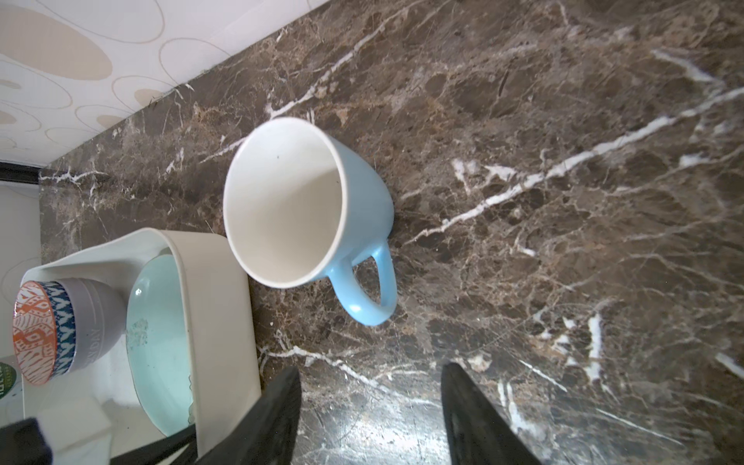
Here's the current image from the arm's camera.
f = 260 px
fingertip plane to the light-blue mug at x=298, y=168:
0.114 m
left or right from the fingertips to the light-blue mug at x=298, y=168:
left
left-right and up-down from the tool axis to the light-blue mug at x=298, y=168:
left: 0.048 m; up: 0.043 m
